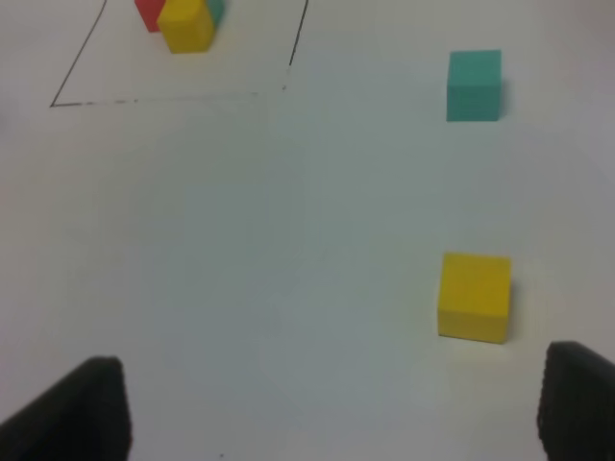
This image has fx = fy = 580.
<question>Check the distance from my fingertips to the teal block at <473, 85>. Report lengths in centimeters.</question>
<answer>37.9</answer>
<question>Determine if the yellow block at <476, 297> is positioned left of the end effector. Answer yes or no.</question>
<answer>no</answer>
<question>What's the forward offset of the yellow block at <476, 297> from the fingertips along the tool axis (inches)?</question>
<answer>8.1</answer>
